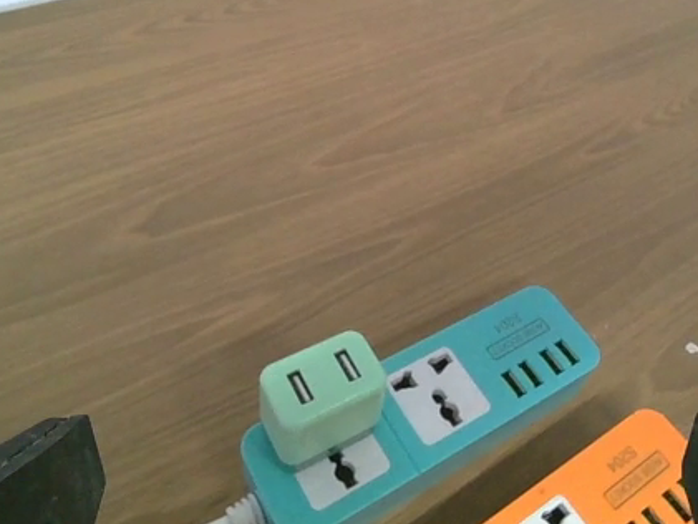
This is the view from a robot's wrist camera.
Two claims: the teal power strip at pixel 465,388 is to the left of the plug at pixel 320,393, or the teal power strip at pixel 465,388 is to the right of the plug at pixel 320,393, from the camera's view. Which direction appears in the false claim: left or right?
left
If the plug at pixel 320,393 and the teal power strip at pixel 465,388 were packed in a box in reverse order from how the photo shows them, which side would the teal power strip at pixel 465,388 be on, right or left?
left
